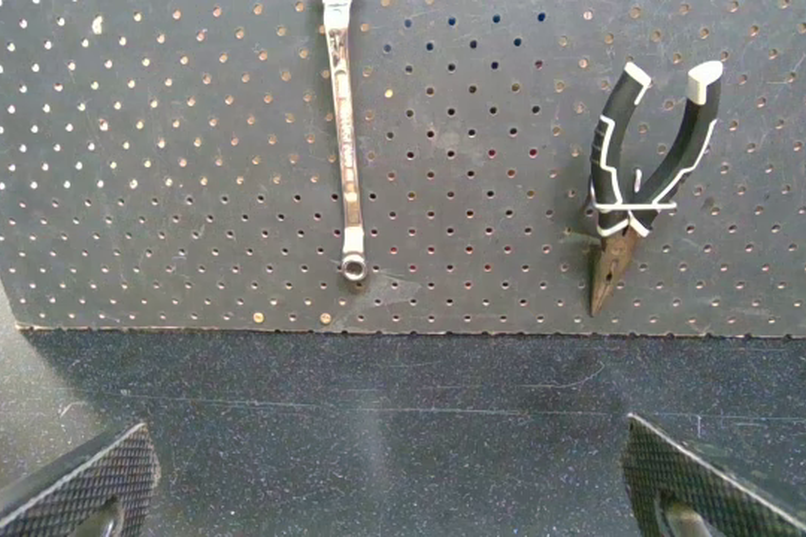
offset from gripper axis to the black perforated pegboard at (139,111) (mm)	176 left, then 25 up
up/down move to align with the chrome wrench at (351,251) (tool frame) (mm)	66 down
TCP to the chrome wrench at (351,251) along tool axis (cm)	23.7
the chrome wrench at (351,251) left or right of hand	left
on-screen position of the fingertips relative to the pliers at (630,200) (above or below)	below
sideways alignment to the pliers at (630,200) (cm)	14.1 right
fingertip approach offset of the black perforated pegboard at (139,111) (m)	0.255
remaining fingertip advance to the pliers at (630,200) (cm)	22.1
